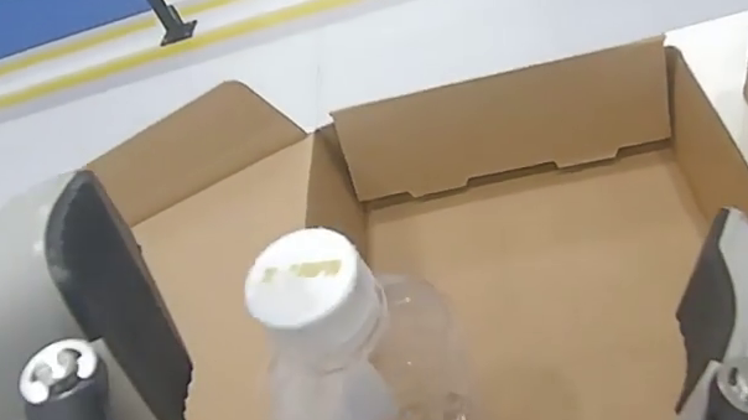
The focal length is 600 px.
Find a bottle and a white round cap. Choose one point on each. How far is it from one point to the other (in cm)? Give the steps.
Bottle: pixel (370, 392), depth ≈ 15.7 cm
White round cap: pixel (310, 291), depth ≈ 14.0 cm
Gap in the image plane ≈ 3.3 cm
Depth gap = 15.7 - 14.0 = 1.7 cm
Total distance = sqrt(gap in the image plane^2 + depth gap^2) = sqrt(3.3^2 + 1.7^2) = 3.7 cm
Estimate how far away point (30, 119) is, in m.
2.22
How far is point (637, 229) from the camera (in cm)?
33.6
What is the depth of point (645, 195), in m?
0.35
